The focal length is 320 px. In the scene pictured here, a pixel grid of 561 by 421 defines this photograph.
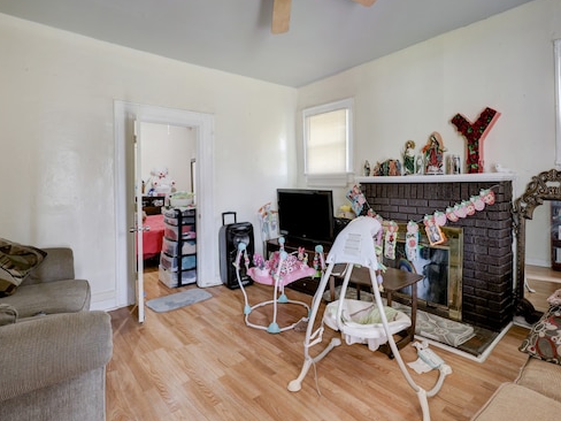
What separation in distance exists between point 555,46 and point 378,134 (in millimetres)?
1708

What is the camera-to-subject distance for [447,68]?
2.94 m

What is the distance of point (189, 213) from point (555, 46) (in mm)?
4062

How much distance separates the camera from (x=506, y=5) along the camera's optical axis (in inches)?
95.8

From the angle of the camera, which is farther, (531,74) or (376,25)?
(376,25)

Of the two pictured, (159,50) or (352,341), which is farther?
(159,50)

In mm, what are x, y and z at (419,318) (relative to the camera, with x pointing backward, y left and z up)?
(-2880, -1312, -1011)

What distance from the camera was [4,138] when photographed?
9.95 feet

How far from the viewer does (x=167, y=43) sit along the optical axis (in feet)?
11.0

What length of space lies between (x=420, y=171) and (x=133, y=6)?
2910 millimetres

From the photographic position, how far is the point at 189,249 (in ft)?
13.9

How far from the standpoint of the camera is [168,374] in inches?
91.0

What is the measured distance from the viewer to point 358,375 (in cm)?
212

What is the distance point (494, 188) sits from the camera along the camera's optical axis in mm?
2493

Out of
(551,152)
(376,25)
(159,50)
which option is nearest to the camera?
(551,152)

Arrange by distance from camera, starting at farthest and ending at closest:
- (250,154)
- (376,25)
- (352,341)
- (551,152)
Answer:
1. (250,154)
2. (376,25)
3. (551,152)
4. (352,341)

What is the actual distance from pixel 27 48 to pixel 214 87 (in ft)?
5.73

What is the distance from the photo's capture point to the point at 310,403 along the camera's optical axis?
189 centimetres

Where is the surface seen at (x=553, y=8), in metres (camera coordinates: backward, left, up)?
(-2.27, -2.13, 1.57)

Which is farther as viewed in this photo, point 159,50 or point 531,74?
point 159,50

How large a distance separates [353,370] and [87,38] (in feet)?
12.5

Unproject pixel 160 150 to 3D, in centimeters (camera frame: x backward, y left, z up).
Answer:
(-703, 246, 126)

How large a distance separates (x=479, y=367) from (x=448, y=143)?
197 cm
